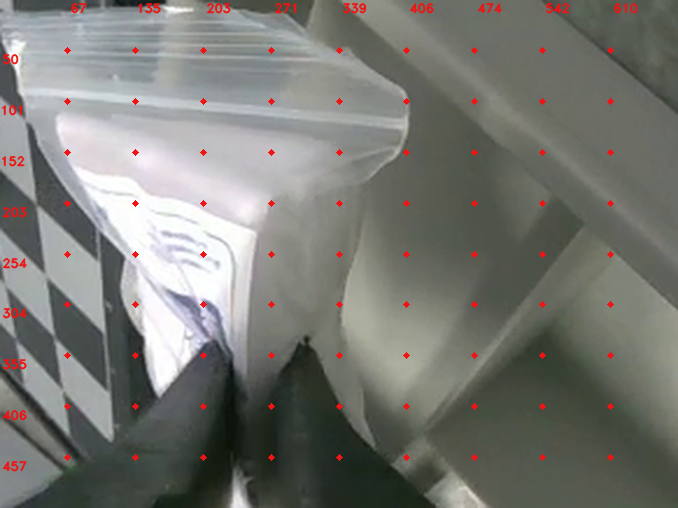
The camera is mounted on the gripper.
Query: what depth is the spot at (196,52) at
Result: 13.8 centimeters
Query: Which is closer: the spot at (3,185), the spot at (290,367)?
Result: The spot at (290,367)
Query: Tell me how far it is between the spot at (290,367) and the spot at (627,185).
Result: 5.2 centimeters
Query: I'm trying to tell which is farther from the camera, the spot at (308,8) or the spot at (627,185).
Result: The spot at (308,8)
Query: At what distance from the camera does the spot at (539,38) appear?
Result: 14.1 centimeters
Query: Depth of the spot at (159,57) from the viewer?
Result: 13.7 centimeters
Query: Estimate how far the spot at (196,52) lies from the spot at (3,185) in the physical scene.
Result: 20.6 centimeters
